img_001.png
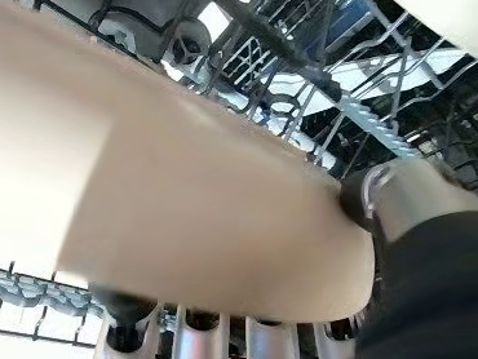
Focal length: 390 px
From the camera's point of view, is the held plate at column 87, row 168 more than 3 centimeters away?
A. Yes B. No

A

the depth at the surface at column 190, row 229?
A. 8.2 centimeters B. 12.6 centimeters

A

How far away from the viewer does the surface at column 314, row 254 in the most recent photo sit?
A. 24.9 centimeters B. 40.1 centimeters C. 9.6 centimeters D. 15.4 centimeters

C

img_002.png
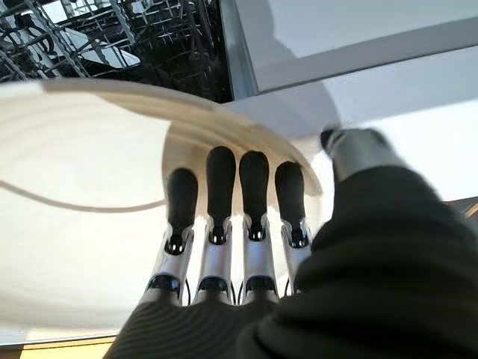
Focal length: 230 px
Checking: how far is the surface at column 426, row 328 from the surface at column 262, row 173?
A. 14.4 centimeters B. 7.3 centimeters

B

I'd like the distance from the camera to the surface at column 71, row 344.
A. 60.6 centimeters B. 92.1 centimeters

A

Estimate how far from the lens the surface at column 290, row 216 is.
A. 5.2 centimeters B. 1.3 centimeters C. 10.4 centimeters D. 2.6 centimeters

C

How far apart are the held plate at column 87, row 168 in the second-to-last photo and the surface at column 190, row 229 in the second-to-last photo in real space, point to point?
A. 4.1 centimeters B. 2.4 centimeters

B

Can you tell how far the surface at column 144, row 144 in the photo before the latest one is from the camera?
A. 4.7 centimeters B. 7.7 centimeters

B

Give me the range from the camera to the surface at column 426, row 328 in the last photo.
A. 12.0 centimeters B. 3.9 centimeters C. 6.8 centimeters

B

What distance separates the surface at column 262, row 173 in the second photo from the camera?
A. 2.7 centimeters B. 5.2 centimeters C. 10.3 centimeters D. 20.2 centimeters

C

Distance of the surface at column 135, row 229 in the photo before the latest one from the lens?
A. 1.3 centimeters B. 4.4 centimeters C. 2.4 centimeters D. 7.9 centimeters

D

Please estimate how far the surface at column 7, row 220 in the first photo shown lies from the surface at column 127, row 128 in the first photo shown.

2.8 centimeters.

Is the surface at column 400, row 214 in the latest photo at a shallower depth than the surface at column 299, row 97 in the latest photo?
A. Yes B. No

A

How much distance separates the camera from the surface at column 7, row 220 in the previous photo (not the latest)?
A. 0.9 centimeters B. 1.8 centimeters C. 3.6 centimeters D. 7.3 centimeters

D

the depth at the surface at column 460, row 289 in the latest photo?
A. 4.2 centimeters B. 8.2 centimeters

A

